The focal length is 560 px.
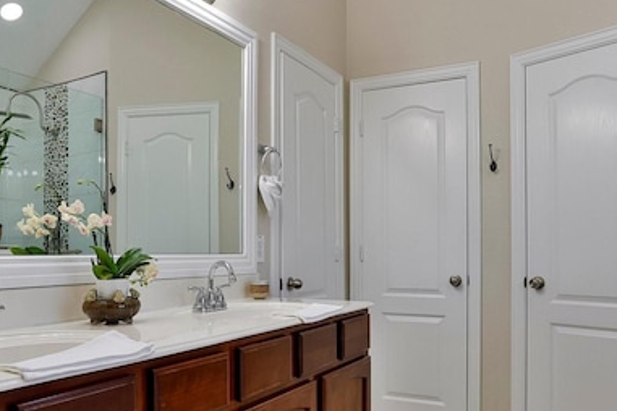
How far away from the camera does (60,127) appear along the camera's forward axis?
5.57 feet

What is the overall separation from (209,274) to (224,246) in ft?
1.05

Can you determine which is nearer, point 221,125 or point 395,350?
point 221,125

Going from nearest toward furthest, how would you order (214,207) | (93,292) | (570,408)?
(93,292) → (214,207) → (570,408)

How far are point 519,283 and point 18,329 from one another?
7.95ft

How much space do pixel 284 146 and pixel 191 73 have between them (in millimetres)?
677

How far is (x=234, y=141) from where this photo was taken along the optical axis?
97.0 inches

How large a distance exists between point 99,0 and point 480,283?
2318 millimetres

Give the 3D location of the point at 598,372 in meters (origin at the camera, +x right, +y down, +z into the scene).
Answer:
(1.43, 0.83, 2.70)

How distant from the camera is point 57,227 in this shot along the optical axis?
1659mm

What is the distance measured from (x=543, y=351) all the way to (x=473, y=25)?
6.02 feet

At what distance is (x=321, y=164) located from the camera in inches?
126

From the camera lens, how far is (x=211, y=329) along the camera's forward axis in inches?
58.5

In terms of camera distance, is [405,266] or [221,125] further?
[405,266]

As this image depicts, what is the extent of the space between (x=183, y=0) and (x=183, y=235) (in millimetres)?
886

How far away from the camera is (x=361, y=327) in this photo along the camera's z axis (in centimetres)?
223

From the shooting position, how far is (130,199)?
1917mm

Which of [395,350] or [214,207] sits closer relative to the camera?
[214,207]

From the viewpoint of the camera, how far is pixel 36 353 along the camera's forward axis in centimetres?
127

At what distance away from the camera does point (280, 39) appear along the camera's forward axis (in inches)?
111

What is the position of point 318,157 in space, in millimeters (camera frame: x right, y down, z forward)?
(54, -259, 3168)

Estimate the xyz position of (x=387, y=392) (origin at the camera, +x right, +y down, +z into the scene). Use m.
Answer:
(0.48, 1.14, 3.31)

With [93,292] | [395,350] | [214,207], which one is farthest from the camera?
[395,350]
